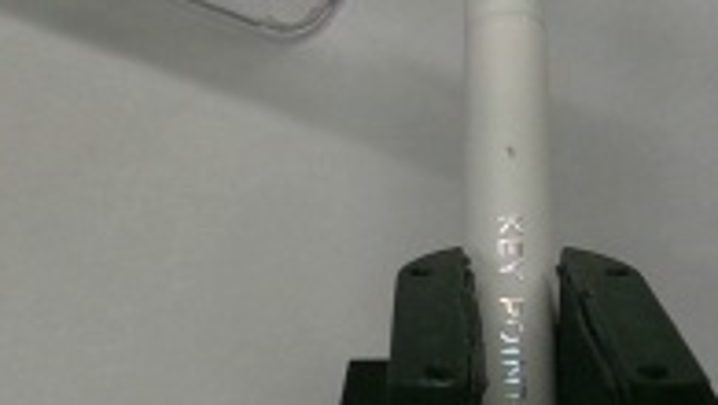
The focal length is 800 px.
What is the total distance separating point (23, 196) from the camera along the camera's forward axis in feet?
0.562

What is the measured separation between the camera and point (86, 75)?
0.608 feet

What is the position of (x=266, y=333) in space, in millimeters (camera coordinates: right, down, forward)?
(-16, 24, 147)

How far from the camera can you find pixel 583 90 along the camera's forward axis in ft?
0.538

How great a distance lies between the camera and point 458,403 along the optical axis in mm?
75

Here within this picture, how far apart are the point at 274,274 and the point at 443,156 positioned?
0.041m

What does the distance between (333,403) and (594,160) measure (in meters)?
0.069

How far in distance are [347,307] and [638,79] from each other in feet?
0.252

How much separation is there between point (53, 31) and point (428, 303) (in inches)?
5.43

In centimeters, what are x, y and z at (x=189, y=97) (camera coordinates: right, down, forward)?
(-3.5, -2.2, 17.8)

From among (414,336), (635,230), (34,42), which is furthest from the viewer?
(34,42)

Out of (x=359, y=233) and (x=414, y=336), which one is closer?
(x=414, y=336)

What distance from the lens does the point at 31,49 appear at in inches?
7.56

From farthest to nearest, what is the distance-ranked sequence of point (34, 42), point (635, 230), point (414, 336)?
point (34, 42) → point (635, 230) → point (414, 336)

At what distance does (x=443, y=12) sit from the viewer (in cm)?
18.0

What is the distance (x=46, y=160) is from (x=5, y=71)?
2.8cm

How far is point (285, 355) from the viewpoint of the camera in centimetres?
14.5

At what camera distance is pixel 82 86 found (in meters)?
0.184

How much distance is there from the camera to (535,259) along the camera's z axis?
0.340 ft

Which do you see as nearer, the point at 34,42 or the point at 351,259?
the point at 351,259

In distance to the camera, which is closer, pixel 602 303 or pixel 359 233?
pixel 602 303

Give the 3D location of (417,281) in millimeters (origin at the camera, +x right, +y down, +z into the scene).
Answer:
(7, 10, 96)

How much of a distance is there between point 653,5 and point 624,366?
0.399 ft
